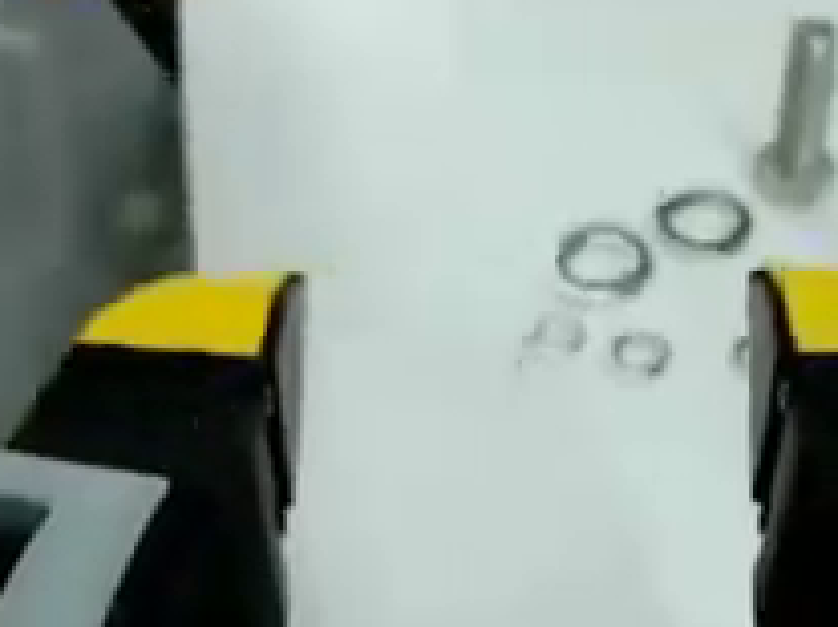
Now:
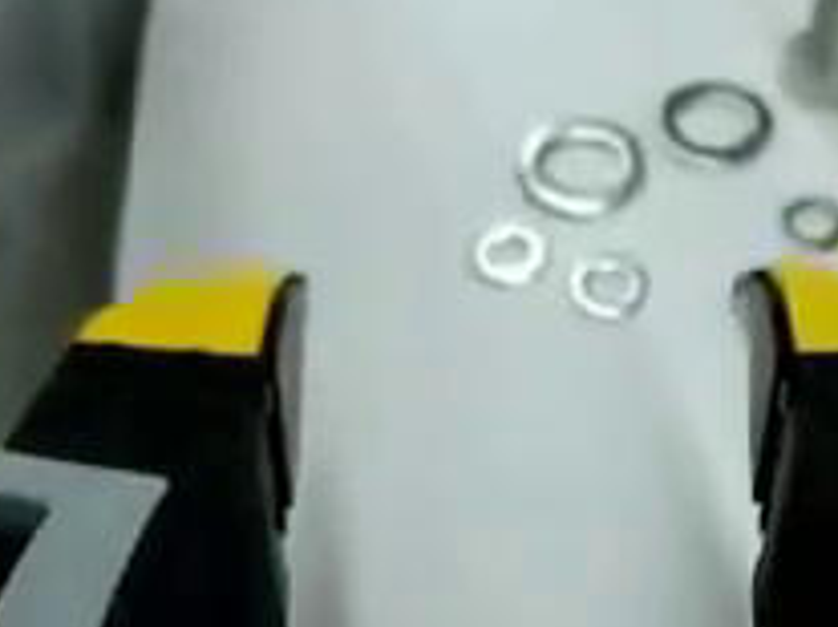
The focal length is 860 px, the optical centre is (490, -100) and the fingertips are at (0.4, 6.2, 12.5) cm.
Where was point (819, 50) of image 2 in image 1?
[784, 158]
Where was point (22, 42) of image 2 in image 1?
[54, 156]
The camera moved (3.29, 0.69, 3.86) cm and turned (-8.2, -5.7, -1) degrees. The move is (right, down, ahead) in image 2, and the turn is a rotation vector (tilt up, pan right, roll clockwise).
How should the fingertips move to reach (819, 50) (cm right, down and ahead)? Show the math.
Same point in image 1: (784, 158)
Lens distortion: too large to triangulate
Depth ≈ 23.9 cm
Right of the camera ≈ 9.7 cm
Down from the camera ≈ 4.4 cm
From the fingertips = (right, down, depth) − fingertips = (9.7, 4.4, 23.9) − (0.4, 6.2, 12.5) = (9.3, -1.8, 11.4) cm
Between the fingers? no
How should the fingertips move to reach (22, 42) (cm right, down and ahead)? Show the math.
Same point in image 1: (54, 156)
Lens distortion: large, but it mostly cancels out here
With the camera's turn undone = (54, 156) rotated by (8.2, 5.7, 1) degrees = (165, 12)
Parallax in x = 165 − 22 = 143 px
Pixels from centre = 165 − 490 = -325 px
Depth = (focal length × move right − pixels from centre × move ahead) / parallax = (860 × 3.29 − (-325) × 3.86) / 143 = (2829.4 − (-1254.5)) / 143 = 4083.9 / 143 = 28.6 cm
Right of the camera ≈ -17.7 cm
Down from the camera ≈ 5.3 cm
From the fingertips = (right, down, depth) − fingertips = (-17.7, 5.3, 28.6) − (0.4, 6.2, 12.5) = (-18.1, -0.9, 16.1) cm
Between the fingers? no
